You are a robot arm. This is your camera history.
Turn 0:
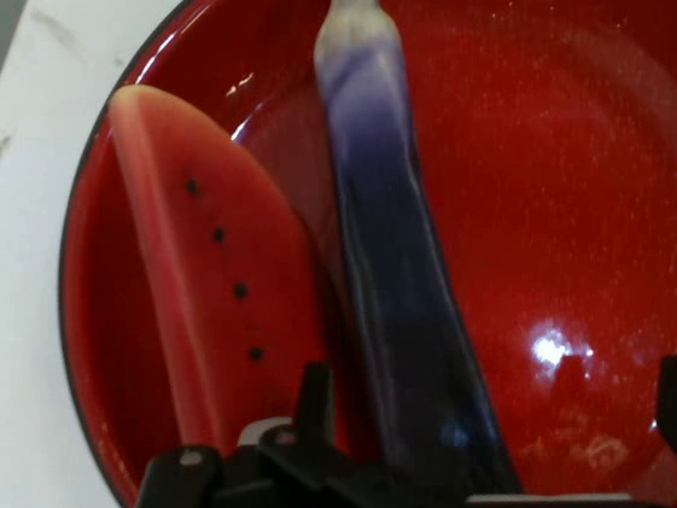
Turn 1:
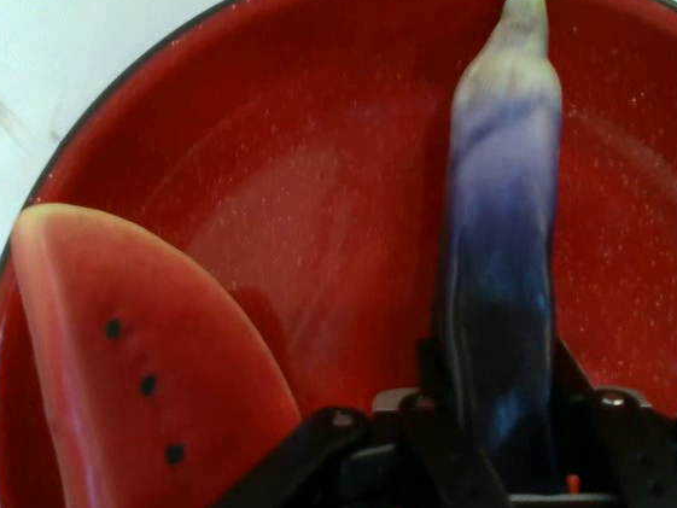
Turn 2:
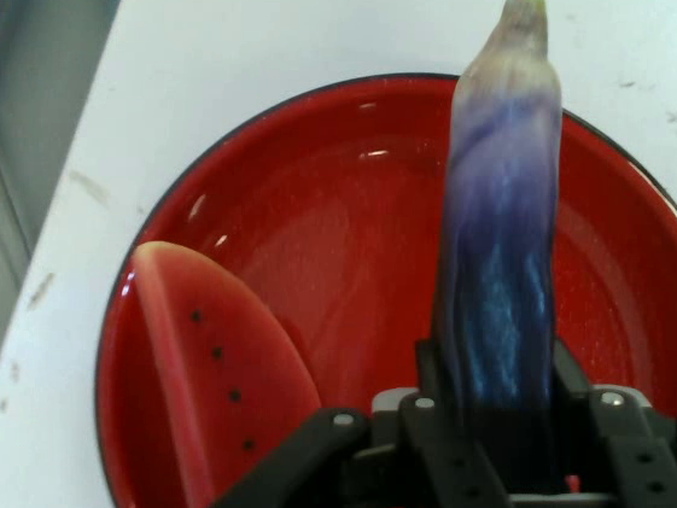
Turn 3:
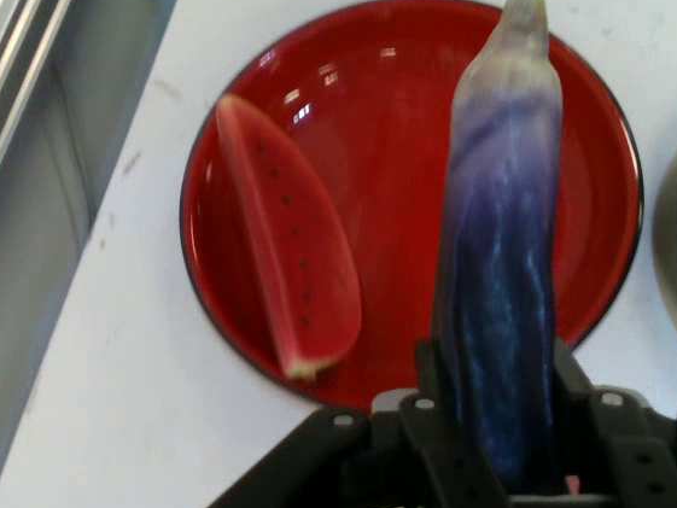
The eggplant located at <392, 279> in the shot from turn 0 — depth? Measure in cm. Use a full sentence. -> The camera is 22.2 centimetres from the eggplant located at <392, 279> in the shot from turn 0.
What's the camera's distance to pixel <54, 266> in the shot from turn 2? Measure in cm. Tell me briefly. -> 35.9 centimetres from the camera.
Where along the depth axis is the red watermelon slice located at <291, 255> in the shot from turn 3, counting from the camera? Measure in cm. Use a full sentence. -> The camera is 35.3 centimetres from the red watermelon slice located at <291, 255> in the shot from turn 3.
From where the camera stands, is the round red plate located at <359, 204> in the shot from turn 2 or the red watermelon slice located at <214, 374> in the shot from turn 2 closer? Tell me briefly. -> The red watermelon slice is the nearer one.
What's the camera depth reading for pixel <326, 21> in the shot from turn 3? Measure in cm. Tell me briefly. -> About 43.2 centimetres.
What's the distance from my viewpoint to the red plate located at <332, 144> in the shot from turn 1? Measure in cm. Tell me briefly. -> I'd say 23.5 centimetres.
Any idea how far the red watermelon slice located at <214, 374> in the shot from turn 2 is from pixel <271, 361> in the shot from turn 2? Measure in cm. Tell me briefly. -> ~3.3 centimetres
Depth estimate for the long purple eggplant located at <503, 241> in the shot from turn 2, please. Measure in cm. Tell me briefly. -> Estimated at 15.2 centimetres.
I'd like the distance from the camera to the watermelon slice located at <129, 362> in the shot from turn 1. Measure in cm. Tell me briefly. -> Looks like 16.8 centimetres.
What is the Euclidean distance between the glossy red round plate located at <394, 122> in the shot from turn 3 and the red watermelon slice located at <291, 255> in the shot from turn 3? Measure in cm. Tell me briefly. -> approx 13.0 centimetres
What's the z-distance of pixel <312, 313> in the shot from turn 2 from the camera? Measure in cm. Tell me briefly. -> I'd say 32.6 centimetres.
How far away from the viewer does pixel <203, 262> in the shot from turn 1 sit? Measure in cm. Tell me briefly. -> Somewhere near 23.6 centimetres.
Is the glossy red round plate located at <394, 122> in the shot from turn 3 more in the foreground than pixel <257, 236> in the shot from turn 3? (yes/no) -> No.
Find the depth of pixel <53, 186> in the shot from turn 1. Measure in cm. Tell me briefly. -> Around 20.9 centimetres.
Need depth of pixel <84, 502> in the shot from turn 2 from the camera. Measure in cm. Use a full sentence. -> The camera is 32.5 centimetres from pixel <84, 502> in the shot from turn 2.
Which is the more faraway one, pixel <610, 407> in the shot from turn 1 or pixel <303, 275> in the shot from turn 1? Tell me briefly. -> That would be pixel <303, 275> in the shot from turn 1.
